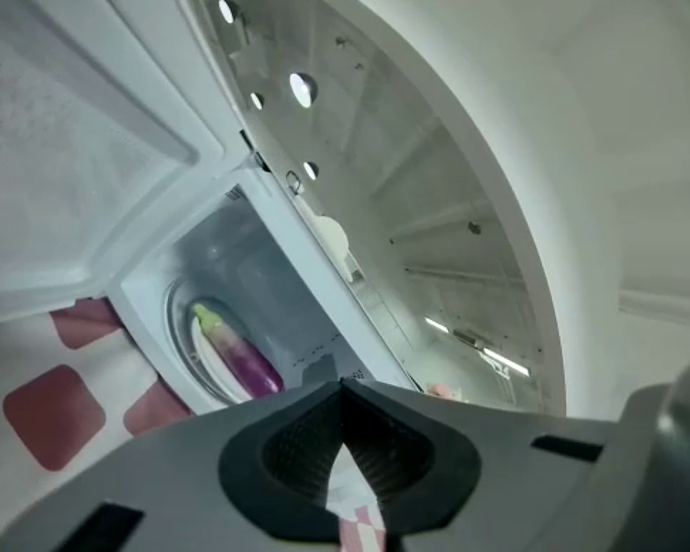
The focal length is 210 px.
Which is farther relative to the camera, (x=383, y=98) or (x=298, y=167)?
(x=298, y=167)

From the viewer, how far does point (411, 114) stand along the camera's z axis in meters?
2.532

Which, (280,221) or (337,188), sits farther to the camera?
(337,188)

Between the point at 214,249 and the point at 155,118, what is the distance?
0.335 metres

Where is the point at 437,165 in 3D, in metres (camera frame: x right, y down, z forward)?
(1.373, -1.613, 2.830)

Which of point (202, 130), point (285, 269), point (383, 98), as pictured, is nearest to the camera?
point (202, 130)

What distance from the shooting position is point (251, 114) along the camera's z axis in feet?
13.888

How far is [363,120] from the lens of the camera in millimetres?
3466

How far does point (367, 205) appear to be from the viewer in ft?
18.063

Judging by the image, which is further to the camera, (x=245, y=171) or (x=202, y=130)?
(x=245, y=171)

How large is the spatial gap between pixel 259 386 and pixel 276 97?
20.255 ft

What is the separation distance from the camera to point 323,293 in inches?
8.18

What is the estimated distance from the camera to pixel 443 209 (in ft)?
11.028

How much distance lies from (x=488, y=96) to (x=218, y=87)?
1.739 meters

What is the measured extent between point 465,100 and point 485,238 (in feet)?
7.820

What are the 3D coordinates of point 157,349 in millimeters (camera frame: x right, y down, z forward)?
(-210, 84, 186)

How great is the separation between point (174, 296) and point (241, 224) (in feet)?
0.585

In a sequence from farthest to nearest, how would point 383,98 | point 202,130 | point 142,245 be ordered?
1. point 383,98
2. point 142,245
3. point 202,130

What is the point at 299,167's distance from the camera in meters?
4.939

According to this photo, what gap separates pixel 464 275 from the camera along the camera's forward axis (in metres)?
3.819

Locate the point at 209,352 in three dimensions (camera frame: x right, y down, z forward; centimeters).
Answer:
(-17.6, 10.1, 24.4)

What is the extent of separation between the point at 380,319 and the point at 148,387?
5793 millimetres

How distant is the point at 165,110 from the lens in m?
0.074
